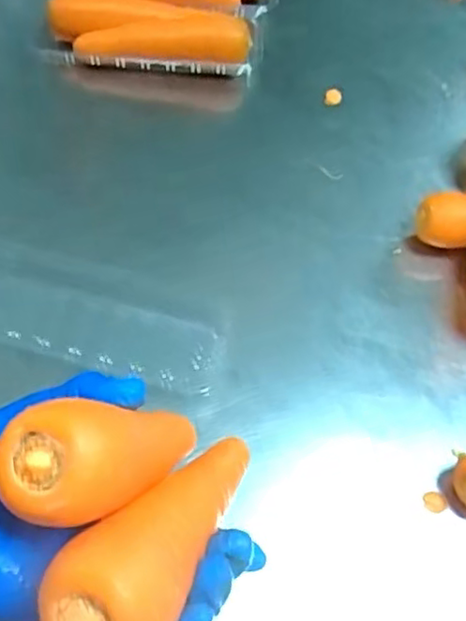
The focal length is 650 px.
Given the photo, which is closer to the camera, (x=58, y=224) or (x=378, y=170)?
(x=58, y=224)

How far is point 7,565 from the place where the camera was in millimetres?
239

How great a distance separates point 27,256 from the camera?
553 millimetres

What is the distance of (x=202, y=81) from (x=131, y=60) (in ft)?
0.26

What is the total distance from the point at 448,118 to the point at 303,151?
0.16 metres

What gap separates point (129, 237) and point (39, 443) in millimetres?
380

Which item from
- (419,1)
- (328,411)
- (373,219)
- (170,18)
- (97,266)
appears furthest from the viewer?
(419,1)

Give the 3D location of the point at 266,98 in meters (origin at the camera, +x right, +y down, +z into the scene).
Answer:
(0.031, -0.215, 0.696)

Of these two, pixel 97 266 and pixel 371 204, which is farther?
pixel 371 204

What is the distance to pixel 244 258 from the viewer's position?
577 mm

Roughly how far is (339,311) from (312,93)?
0.870 feet

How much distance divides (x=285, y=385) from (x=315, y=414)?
1.26 inches

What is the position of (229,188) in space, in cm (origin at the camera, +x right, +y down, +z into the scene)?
(-0.6, -11.2, 61.9)

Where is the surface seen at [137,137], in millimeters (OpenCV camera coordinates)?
(-97, -169, 653)

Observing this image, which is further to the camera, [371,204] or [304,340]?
[371,204]

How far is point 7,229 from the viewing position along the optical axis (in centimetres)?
56.3

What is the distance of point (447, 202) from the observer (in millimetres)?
579

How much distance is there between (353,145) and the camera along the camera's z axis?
675mm

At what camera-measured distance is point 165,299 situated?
544 millimetres

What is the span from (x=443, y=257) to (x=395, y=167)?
0.360 feet

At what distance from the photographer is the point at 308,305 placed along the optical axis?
1.823ft

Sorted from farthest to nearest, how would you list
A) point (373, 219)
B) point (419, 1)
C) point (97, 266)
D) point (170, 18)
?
point (419, 1), point (170, 18), point (373, 219), point (97, 266)

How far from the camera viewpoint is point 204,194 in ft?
2.01
